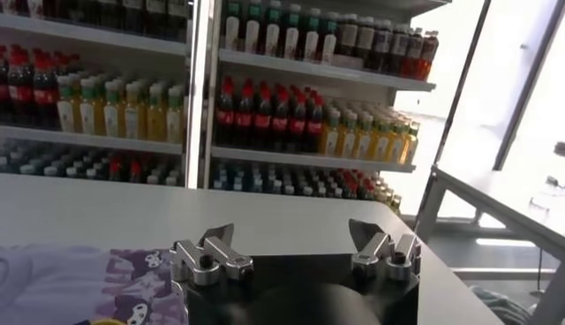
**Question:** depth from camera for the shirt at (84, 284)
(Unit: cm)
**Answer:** It's about 30.9 cm away.

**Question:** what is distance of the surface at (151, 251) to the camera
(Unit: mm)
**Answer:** I'd say 385 mm.

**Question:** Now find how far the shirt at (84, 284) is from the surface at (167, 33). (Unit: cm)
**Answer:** The distance is about 95.5 cm.

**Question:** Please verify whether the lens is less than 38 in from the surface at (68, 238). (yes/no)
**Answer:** yes

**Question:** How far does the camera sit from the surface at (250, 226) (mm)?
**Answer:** Roughly 523 mm from the viewpoint.

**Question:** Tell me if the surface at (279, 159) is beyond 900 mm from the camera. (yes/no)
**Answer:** yes

